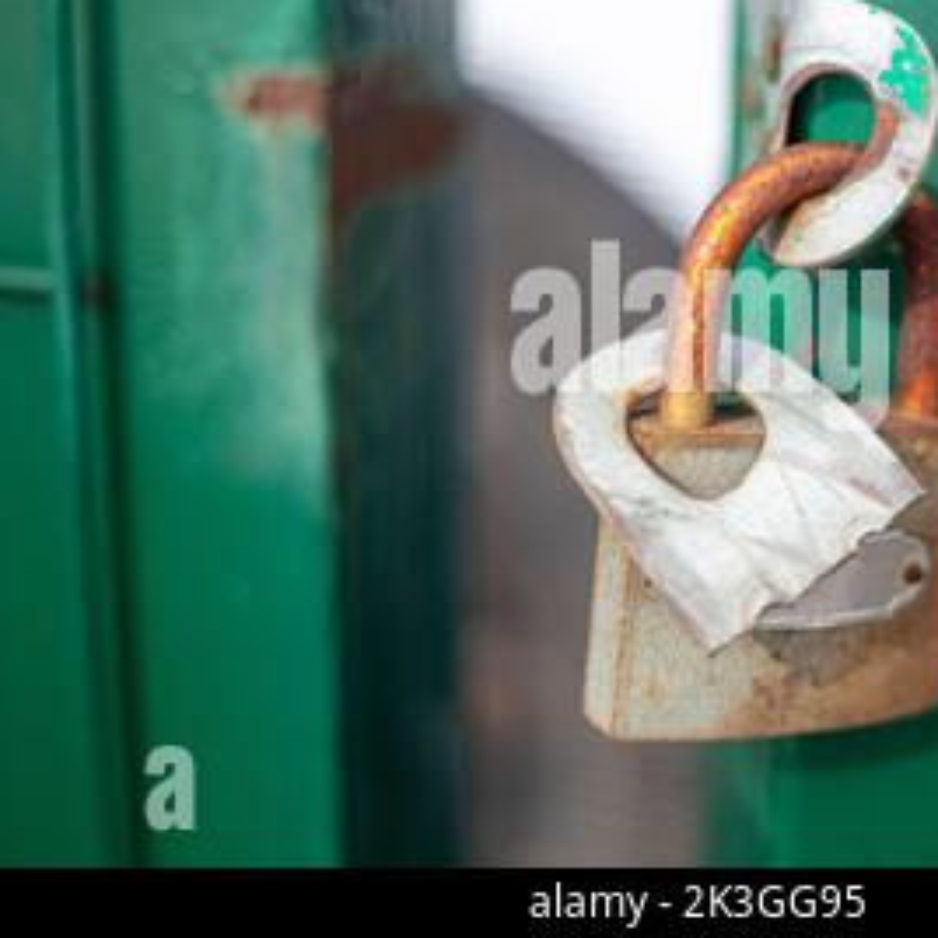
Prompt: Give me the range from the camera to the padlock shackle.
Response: 0.298 m

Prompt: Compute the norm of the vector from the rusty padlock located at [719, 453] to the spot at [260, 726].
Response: 0.108 m

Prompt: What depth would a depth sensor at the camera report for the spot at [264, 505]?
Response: 0.360 m

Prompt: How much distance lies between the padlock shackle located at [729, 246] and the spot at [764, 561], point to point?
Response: 0.043 m

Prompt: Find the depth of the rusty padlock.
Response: 0.305 m

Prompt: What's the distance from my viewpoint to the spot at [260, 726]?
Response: 0.366 m

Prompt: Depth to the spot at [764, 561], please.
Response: 0.291 m

